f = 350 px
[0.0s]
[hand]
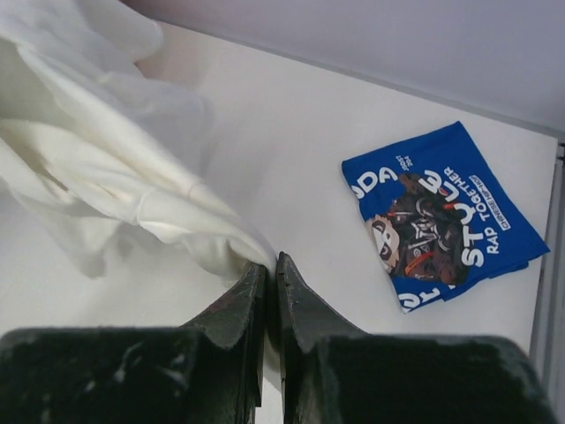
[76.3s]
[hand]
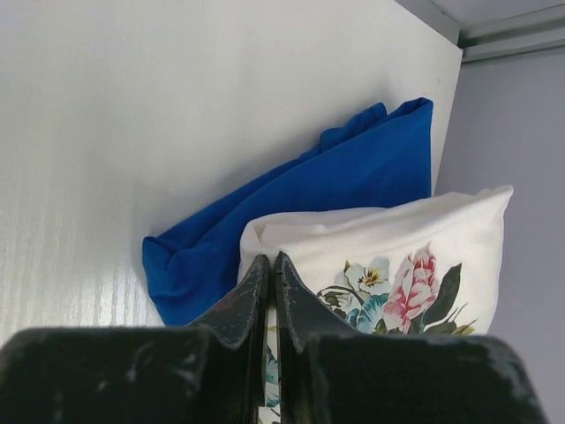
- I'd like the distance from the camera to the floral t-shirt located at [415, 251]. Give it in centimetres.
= 21.4
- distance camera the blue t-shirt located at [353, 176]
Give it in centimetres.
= 21.4
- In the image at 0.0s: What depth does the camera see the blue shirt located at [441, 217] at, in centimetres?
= 49.8
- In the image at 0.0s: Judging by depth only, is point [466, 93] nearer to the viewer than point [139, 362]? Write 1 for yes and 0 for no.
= 0
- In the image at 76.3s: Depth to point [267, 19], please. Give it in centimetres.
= 19.2
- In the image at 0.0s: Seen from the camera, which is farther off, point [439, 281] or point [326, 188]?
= point [326, 188]
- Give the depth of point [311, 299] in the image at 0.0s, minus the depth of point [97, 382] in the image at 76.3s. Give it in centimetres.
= 6.5
